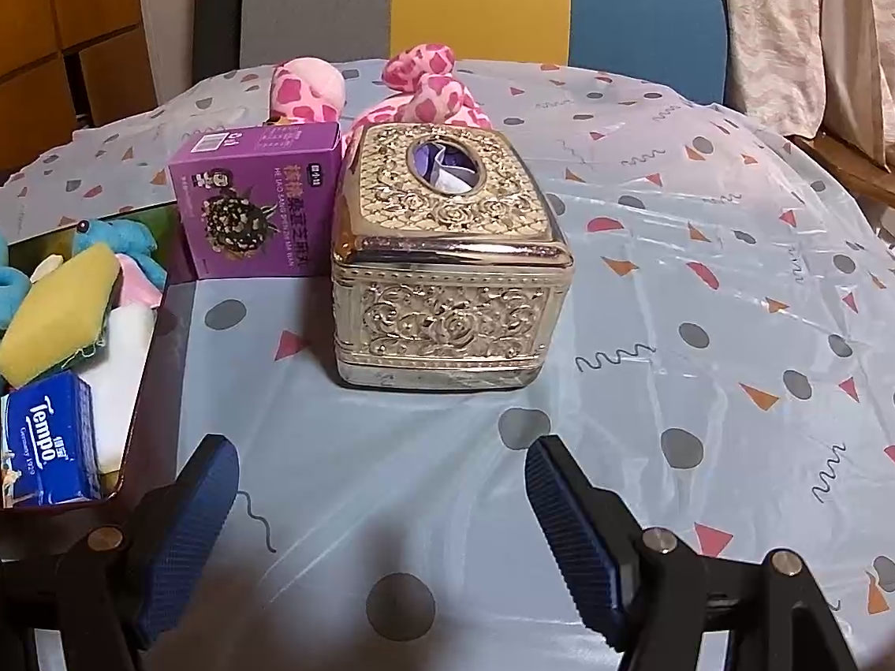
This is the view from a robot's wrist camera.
Prompt: If the photo were mistakenly rotated 180 degrees and then flipped top-to-bottom, which side of centre would the purple box located at (254,208) be on, left or right?
Response: right

Prompt: With sorted(objs, key=lambda o: -o.x), would the purple box located at (254,208) appear after or before a detection at the image's centre column?
Response: after

